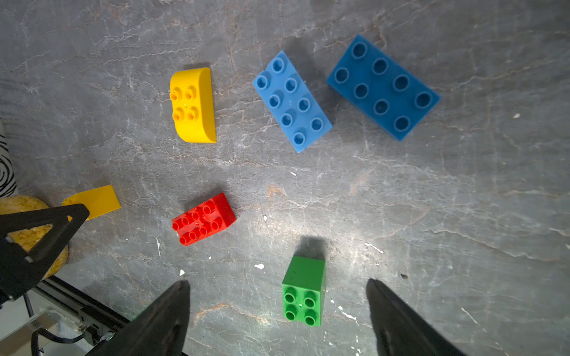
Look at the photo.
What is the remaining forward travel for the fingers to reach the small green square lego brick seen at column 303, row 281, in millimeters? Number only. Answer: 50
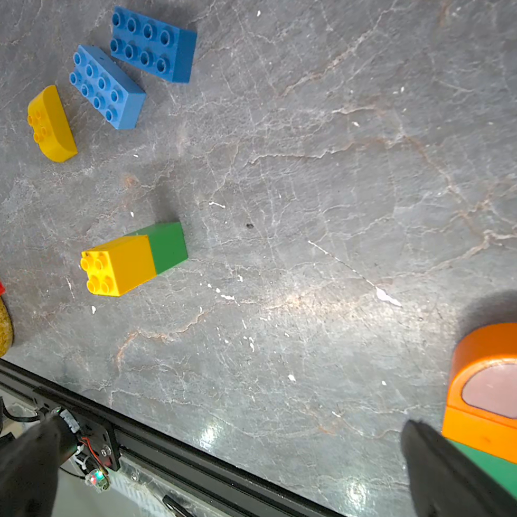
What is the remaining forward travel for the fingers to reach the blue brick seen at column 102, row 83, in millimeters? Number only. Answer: 241
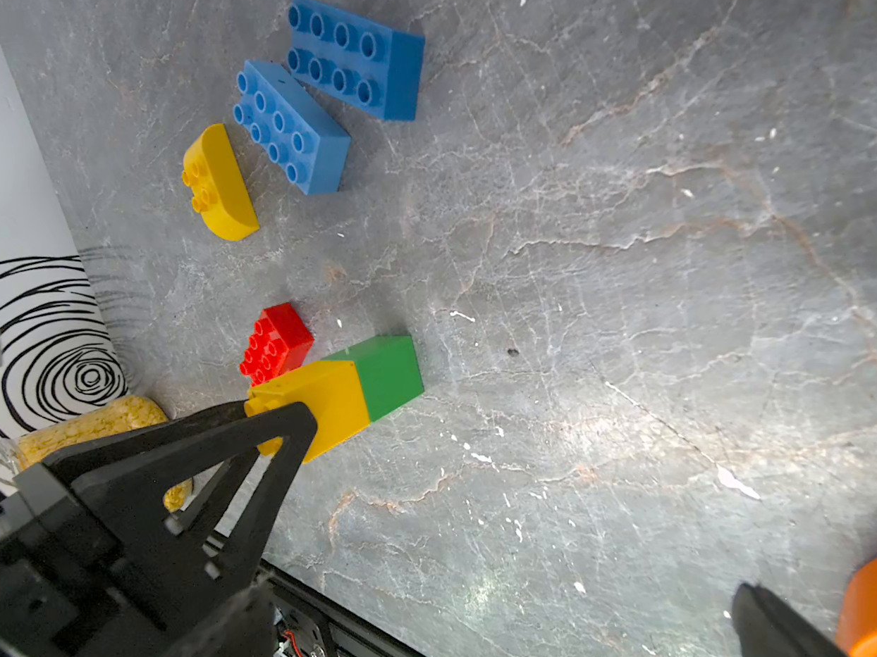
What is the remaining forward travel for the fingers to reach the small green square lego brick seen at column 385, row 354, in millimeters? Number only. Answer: 152
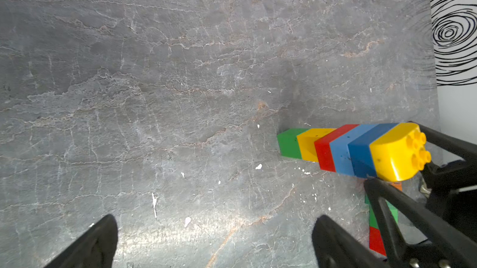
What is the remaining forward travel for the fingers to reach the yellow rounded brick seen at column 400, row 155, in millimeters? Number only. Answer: 74
